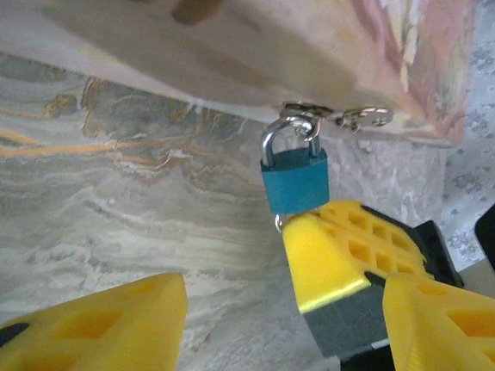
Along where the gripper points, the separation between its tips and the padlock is 3.8 centimeters.
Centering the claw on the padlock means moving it 0.4 centimeters to the right and 1.8 centimeters up.
